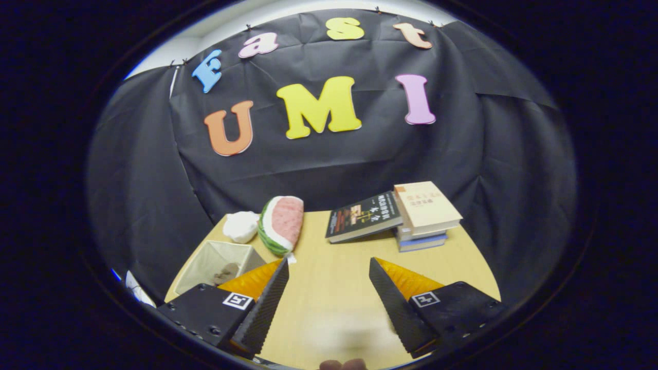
**Question:** distance camera the open-topped beige fabric box at (x=216, y=262)
A rough figure will do.
**Answer:** 38 cm

**Question:** the camera and the dark-covered book at (x=364, y=216) less than 20 cm apart?
**Answer:** nope

**Question:** Estimate how far from the lens the spot at (x=418, y=205) is. A rough figure will do.
**Answer:** 48 cm

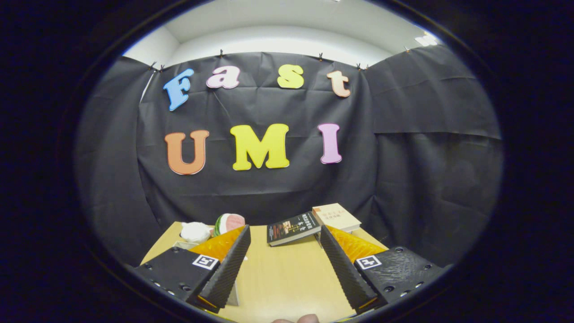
**Question:** distance camera the pale book at (x=337, y=216)
A rough figure will do.
**Answer:** 65 cm

**Question:** the camera and the dark book at (x=293, y=228) less than 32 cm apart?
**Answer:** nope

**Question:** Estimate how far from the lens the spot at (x=234, y=98) is. A rough figure will do.
**Answer:** 79 cm

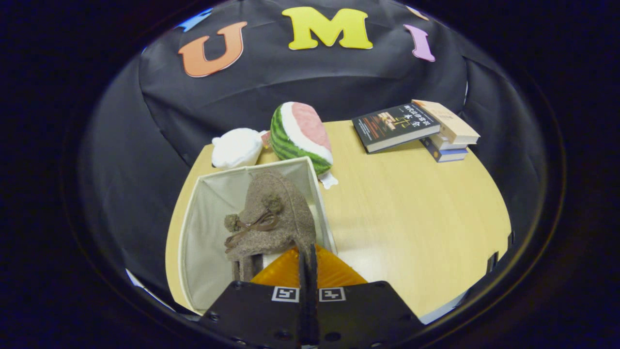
**Question:** distance camera the watermelon plush at (x=300, y=135)
A rough figure will do.
**Answer:** 34 cm

**Question:** the camera and the wooden table at (x=416, y=218) less than 15 cm apart?
**Answer:** nope

**Question:** Estimate how far from the lens the open storage box at (x=208, y=232) is. A rough figure will do.
**Answer:** 20 cm

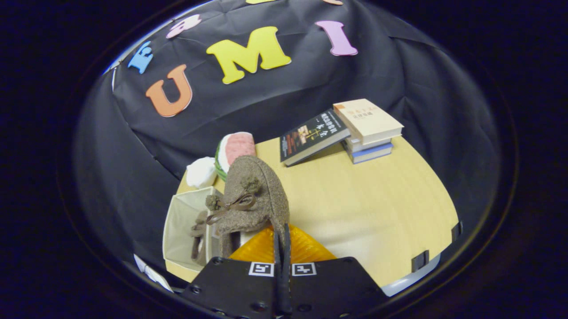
**Question:** distance camera the watermelon-slice plush at (x=234, y=148)
A rough figure will do.
**Answer:** 50 cm

**Question:** the camera and the open cream fabric storage box at (x=177, y=226) less than 20 cm apart?
**Answer:** nope

**Question:** Estimate how far from the lens the dark leaning book at (x=313, y=135) is. A rough figure will do.
**Answer:** 50 cm

